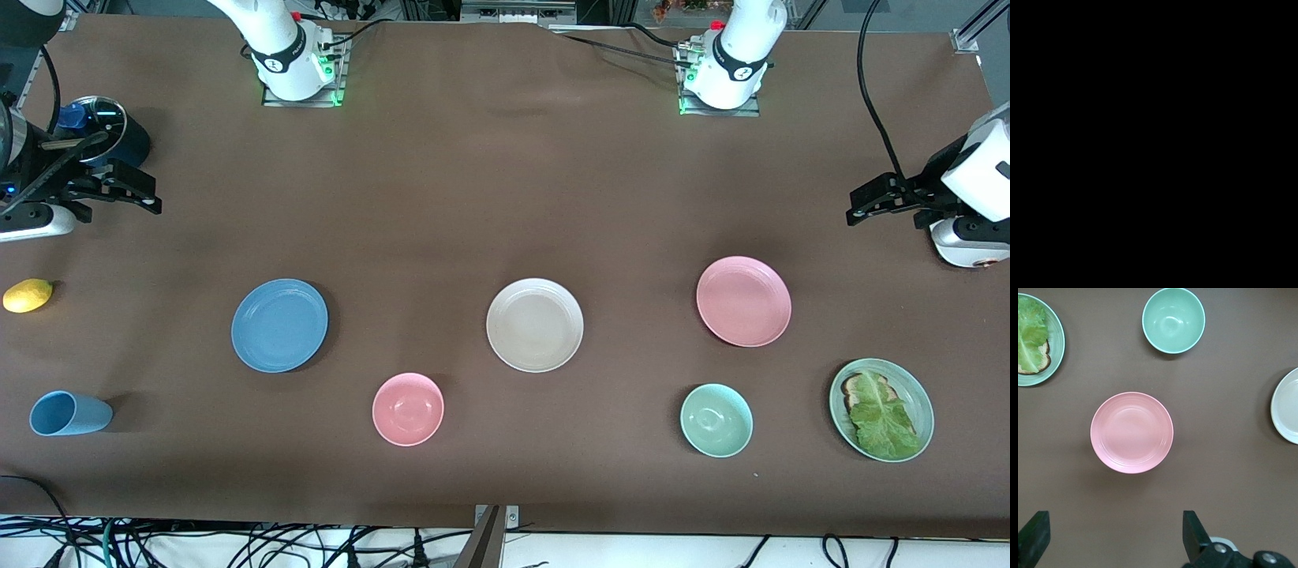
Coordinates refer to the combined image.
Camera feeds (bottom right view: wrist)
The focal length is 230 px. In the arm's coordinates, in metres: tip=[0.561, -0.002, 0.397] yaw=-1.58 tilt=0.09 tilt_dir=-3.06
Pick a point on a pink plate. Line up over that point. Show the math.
Pink plate: pixel (1132, 432)
Going straight down, the gripper lands at: (1125, 426)
Error right in the picture ~ 0.016 m
Error up in the picture ~ -0.014 m
Picture right, in the arm's axes = (cos(yaw), sin(yaw)) = (cos(-1.58), sin(-1.58)) = (-0.009, -1.000)
Picture up, in the arm's axes = (-sin(yaw), cos(yaw)) = (1.000, -0.009)
Move = error right * picture right + error up * picture up = 0.016 * (-0.009, -1.000) + (-0.014) * (1.000, -0.009) = (-0.014, -0.016) m
Target = tip + move = (0.561, -0.002) + (-0.014, -0.016) = (0.547, -0.018) m
Length of the move = sqrt((-0.014)**2 + (-0.016)**2) = 0.021 m
Lined up to begin with (within 0.02 m)? 0.021 >= 0.02, so no
